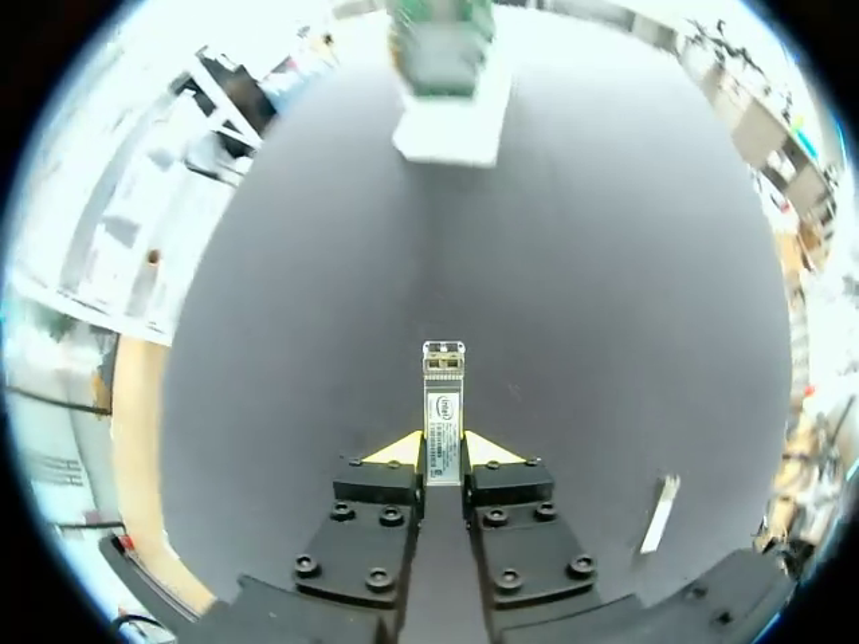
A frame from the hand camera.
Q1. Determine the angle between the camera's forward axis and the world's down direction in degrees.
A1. 17°.

